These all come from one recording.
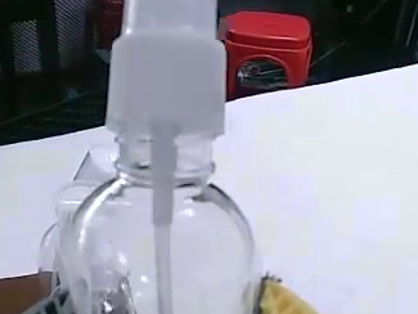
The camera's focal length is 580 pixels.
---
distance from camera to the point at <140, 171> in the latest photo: 0.104 metres
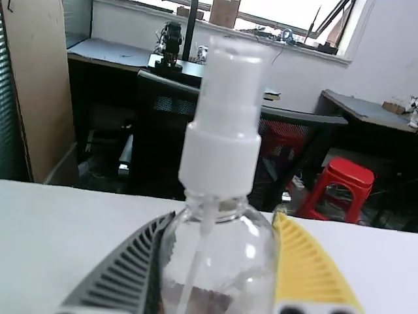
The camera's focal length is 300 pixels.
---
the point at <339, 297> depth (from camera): 0.077 metres
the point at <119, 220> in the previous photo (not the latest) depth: 0.106 metres
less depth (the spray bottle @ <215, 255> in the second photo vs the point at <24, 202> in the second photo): the spray bottle @ <215, 255> in the second photo
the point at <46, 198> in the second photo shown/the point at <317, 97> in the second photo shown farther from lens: the point at <317, 97> in the second photo shown
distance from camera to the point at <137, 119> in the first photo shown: 0.101 metres
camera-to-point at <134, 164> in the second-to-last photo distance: 0.104 metres
